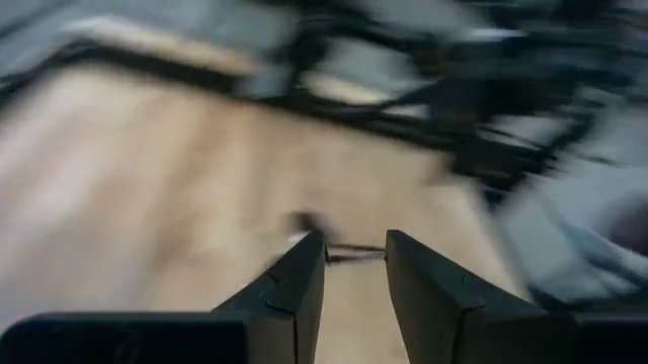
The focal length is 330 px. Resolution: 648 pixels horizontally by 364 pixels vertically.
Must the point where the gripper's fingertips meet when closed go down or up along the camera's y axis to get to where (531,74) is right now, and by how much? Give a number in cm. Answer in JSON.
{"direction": "up", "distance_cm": 14.8}

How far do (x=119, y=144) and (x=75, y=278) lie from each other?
198mm

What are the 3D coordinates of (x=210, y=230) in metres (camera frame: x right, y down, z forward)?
(-0.137, 0.053, 0.384)

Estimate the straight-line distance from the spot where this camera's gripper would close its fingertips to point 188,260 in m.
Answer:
0.294

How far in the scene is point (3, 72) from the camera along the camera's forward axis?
42.3 centimetres

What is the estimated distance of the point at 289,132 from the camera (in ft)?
1.867

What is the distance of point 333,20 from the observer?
0.529 metres

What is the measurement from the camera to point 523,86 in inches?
14.93

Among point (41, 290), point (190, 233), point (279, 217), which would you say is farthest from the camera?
point (279, 217)

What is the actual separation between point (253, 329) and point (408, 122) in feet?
2.321

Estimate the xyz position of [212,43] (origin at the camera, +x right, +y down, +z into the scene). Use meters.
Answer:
(-0.242, -0.297, 0.684)

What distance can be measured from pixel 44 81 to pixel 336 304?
0.513 meters

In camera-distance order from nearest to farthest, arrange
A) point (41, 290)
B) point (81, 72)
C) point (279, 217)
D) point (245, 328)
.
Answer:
point (245, 328) < point (41, 290) < point (279, 217) < point (81, 72)

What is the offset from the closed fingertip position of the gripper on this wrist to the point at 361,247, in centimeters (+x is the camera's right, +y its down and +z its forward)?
(3.7, 6.4, 33.0)

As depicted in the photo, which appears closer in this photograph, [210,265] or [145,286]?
[145,286]

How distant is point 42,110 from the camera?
1.413 feet

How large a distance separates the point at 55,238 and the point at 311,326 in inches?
14.27

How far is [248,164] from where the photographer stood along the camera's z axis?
48.3 centimetres

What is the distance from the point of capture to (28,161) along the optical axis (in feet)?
1.220

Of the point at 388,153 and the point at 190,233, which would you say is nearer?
the point at 190,233

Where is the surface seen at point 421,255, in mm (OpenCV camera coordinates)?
(25, 18, 85)

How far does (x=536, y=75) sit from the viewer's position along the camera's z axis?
37.4 centimetres

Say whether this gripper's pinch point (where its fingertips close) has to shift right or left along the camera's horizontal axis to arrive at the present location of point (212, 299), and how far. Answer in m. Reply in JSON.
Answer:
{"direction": "left", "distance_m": 0.126}

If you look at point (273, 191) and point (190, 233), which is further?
point (273, 191)

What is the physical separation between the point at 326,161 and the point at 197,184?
210 millimetres

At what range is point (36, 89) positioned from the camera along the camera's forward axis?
45.3cm

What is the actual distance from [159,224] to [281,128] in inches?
10.66
